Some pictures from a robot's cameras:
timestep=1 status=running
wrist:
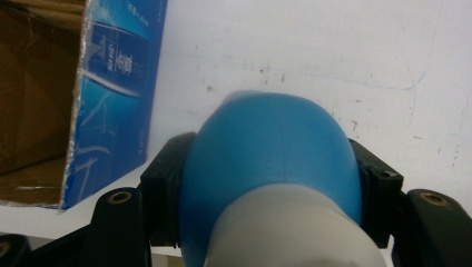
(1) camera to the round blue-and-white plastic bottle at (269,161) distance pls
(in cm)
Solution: Approx. 7.2 cm
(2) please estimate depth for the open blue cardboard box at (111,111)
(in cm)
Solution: Approx. 22.2 cm
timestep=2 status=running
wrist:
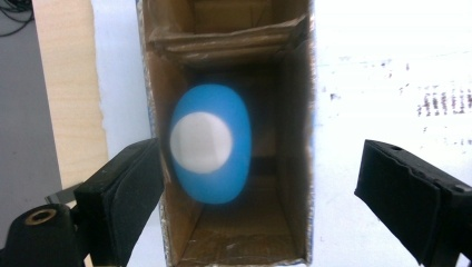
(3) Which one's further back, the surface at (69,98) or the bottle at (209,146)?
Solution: The surface at (69,98)
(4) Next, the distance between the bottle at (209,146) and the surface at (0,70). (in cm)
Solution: Approx. 127.4 cm
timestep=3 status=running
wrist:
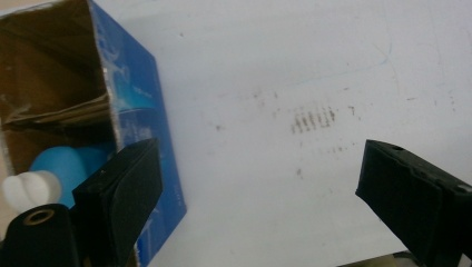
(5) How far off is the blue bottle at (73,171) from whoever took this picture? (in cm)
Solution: Approx. 20.6 cm
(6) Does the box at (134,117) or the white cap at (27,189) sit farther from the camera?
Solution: The box
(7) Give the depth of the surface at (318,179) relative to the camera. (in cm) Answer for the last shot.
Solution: Approx. 38.3 cm
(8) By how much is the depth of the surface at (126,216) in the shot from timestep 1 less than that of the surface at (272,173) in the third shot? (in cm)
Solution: 31.9 cm
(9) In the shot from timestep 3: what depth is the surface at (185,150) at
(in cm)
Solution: Approx. 37.7 cm
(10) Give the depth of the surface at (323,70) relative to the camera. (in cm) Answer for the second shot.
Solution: Approx. 31.1 cm
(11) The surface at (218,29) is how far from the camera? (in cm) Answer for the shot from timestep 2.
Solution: Approx. 30.1 cm
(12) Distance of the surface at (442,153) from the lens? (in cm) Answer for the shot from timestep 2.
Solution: Approx. 32.1 cm
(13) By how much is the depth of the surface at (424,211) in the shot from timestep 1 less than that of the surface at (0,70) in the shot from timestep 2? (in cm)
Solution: 89.6 cm
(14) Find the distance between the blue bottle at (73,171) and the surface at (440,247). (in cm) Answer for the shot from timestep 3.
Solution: Approx. 24.1 cm
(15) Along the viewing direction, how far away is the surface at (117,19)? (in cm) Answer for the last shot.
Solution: Approx. 37.4 cm
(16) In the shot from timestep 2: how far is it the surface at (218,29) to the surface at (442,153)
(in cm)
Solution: Approx. 33.7 cm
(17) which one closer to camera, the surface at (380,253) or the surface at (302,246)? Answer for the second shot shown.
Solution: The surface at (302,246)
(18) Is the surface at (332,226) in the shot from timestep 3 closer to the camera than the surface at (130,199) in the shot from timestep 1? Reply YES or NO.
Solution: NO
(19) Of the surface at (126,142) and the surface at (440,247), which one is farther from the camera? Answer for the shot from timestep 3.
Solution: The surface at (126,142)
